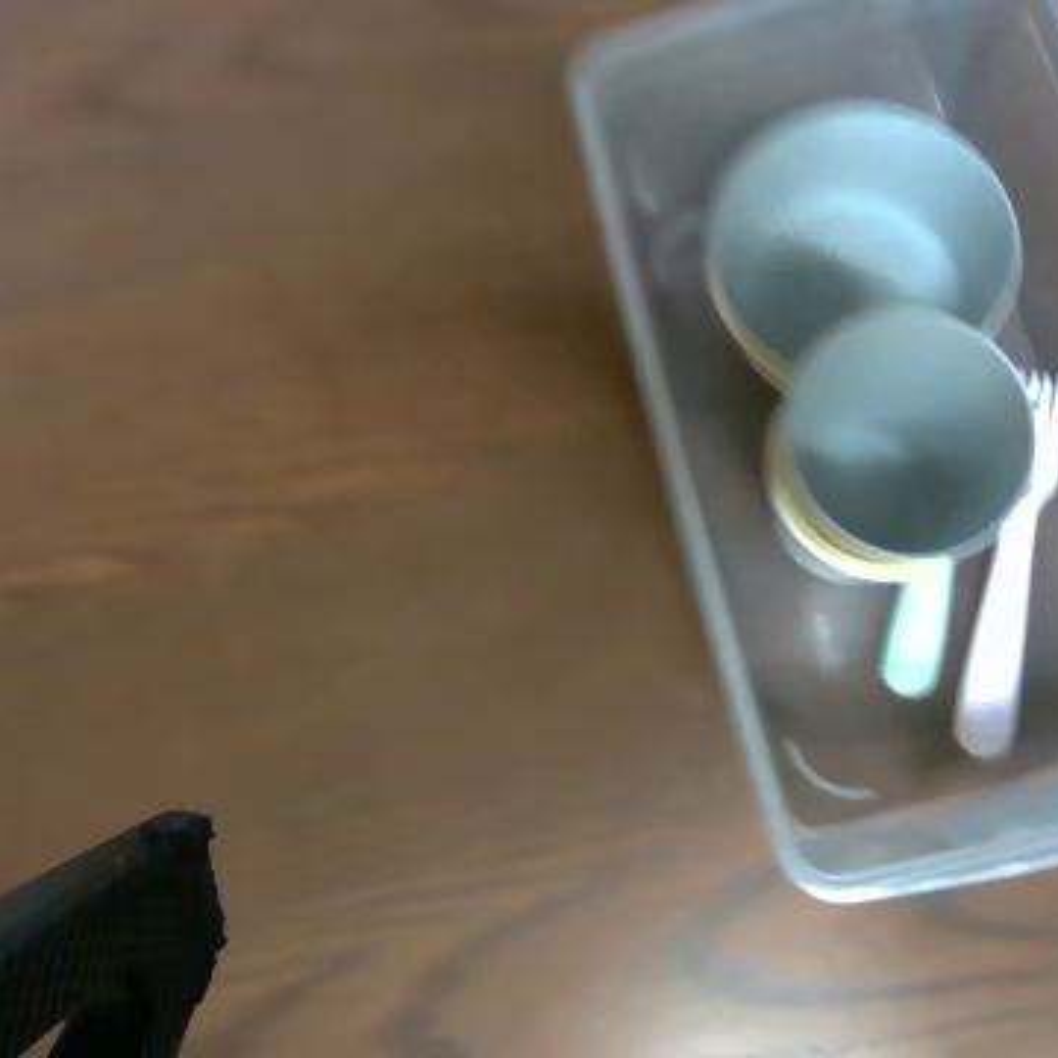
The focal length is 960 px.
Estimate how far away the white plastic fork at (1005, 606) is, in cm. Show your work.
Physical size ≈ 16.5 cm
Edges: (979, 757), (1047, 375)
Size in pixels = √((1047 - 979)² + (757 - 375)²) = 388 px
Depth = focal length · physical size / size in pixels = 960 · 16.5 / 388 = 40.8 cm
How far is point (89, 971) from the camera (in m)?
0.080
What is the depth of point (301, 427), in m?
0.433
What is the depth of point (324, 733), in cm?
40.2
